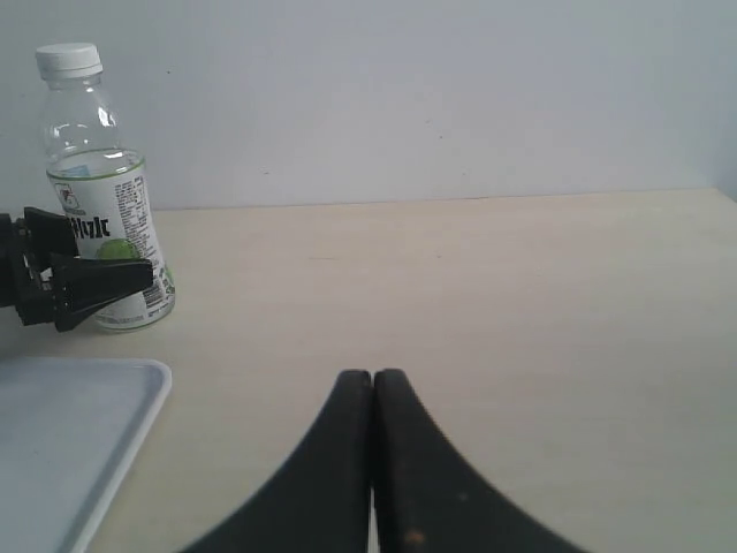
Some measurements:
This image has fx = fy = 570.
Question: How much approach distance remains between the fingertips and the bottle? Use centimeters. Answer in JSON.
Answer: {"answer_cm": 30.1}

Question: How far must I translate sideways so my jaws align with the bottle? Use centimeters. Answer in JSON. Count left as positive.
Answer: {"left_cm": 18.6}

